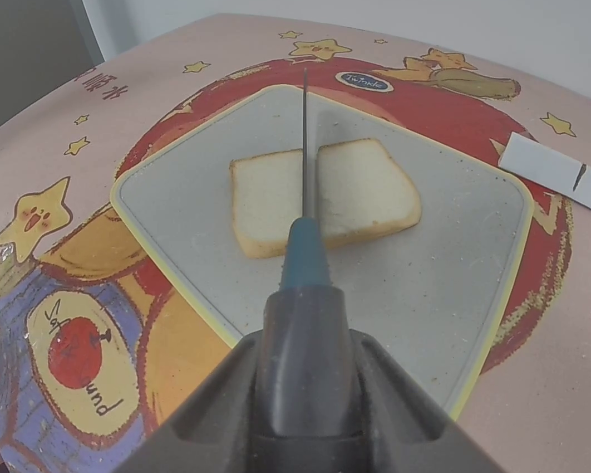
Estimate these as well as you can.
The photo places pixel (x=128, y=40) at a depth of 0.778 metres.
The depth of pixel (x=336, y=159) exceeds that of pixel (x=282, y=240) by 0.030 metres.
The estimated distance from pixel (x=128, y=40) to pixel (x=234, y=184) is 1.026 metres.
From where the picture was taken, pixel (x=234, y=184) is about 0.181 metres away.
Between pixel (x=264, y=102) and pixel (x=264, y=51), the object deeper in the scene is pixel (x=264, y=51).
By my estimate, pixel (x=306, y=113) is 0.239 metres from the camera.
